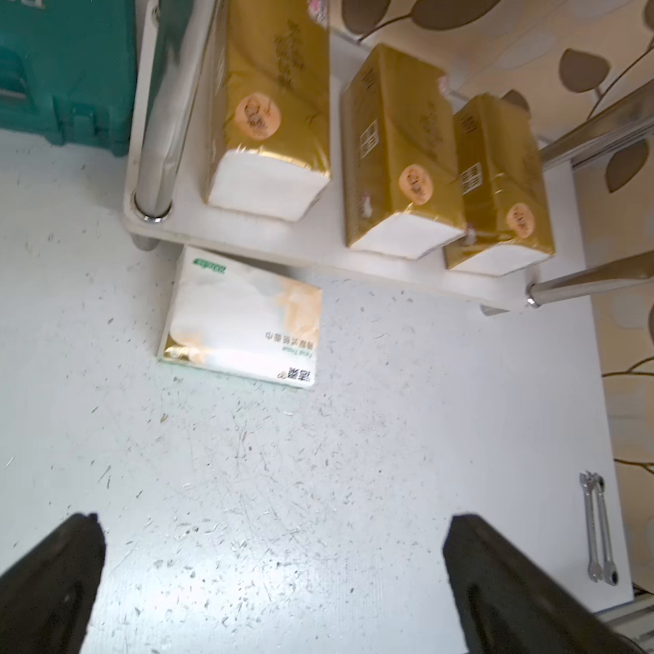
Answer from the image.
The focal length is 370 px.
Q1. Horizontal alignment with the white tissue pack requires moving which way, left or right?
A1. left

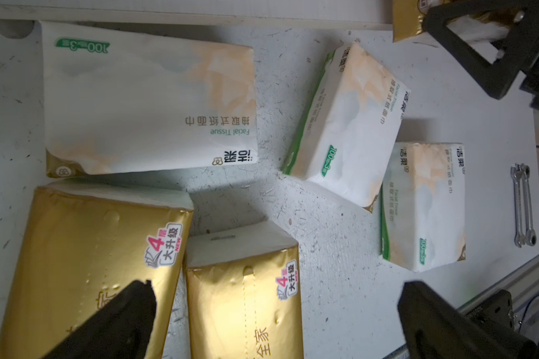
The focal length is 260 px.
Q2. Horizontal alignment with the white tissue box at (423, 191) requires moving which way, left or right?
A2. right

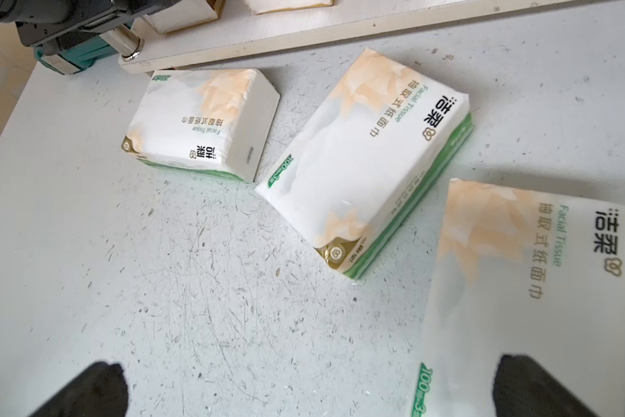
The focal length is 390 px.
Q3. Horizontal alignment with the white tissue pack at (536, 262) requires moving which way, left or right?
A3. right

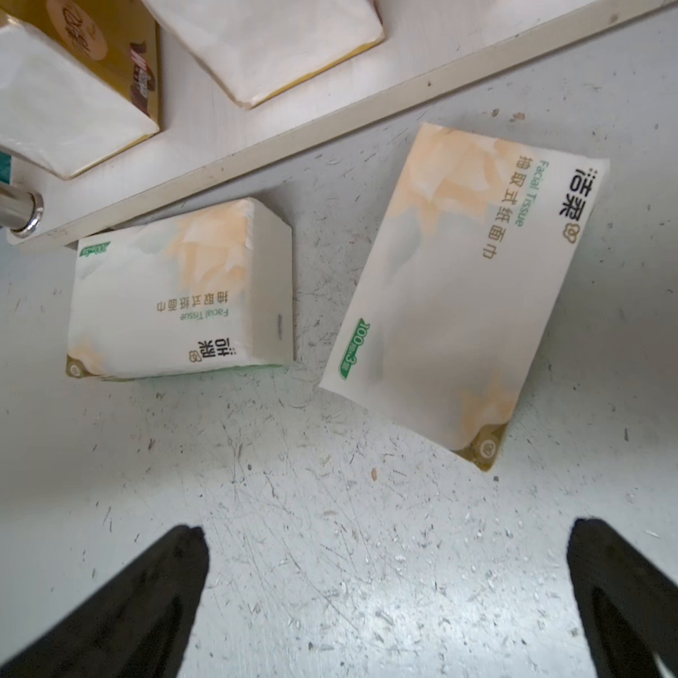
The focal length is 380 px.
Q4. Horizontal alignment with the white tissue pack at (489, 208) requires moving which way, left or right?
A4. right

